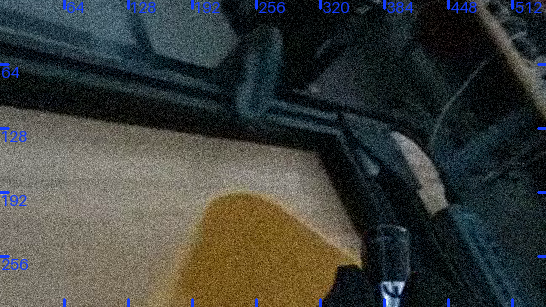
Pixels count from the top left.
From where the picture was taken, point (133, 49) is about one hundred eighty-two centimetres away.
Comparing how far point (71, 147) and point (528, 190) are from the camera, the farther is point (528, 190).
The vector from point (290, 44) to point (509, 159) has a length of one hundred fifty-five centimetres.
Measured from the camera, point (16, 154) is twenty-two centimetres away.
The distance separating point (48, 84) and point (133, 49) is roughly one hundred sixty-four centimetres.
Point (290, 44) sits two hundred nineteen centimetres from the camera.
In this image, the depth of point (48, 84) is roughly twenty-four centimetres.
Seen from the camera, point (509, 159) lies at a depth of two hundred ninety-six centimetres.
